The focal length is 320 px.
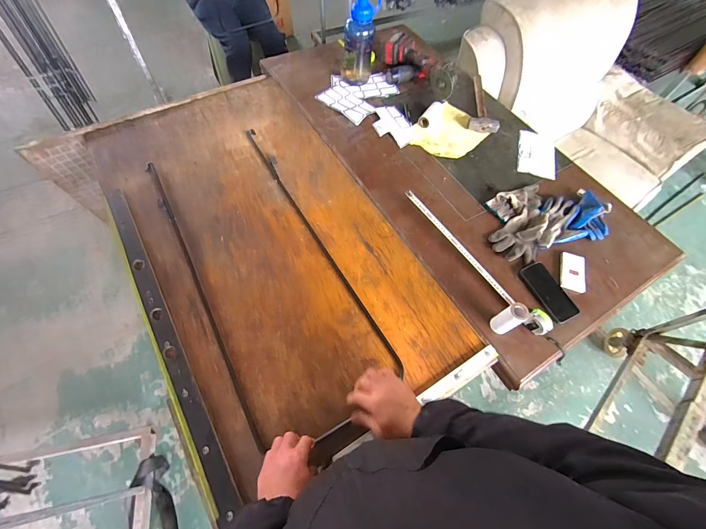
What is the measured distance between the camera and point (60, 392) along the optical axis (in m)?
1.337

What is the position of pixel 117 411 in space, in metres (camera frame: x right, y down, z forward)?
(-0.965, 0.603, 1.321)

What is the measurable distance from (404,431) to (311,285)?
391mm

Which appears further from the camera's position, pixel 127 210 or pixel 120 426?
pixel 120 426

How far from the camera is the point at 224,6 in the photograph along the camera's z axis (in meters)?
1.631

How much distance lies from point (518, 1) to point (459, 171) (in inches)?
30.10

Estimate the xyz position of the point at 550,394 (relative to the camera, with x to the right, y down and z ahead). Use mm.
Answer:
(884, 582, 1440)

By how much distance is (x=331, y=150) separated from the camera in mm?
1026

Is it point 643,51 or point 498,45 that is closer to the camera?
point 498,45

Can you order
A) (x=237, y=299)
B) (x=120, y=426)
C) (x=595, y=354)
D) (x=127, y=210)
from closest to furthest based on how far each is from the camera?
1. (x=237, y=299)
2. (x=127, y=210)
3. (x=120, y=426)
4. (x=595, y=354)

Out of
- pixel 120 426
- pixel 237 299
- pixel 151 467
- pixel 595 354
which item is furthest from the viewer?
pixel 595 354

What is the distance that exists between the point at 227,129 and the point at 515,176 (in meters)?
0.943

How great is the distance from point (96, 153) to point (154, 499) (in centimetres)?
120.2

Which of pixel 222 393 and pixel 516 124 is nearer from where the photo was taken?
pixel 222 393

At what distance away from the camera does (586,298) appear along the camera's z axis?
818 mm

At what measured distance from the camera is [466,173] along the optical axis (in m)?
1.013

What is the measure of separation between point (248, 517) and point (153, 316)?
0.481m

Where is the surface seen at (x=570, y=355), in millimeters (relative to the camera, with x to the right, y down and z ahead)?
(1029, 433, 1526)

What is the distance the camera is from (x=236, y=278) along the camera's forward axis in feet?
2.646

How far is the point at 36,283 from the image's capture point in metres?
1.560

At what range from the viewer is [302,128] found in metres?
1.063

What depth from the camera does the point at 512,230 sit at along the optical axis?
90.3cm

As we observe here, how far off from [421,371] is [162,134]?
103.6cm
